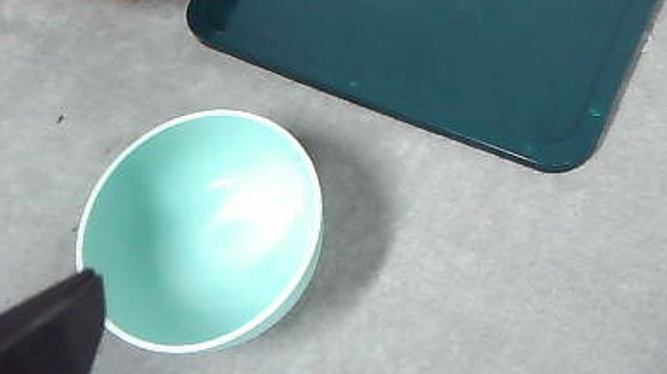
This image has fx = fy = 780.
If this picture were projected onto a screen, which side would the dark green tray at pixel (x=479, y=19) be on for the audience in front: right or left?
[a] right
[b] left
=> a
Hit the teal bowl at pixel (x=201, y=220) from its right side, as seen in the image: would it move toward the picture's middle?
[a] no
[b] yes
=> a
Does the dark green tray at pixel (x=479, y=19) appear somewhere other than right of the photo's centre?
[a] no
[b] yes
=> a
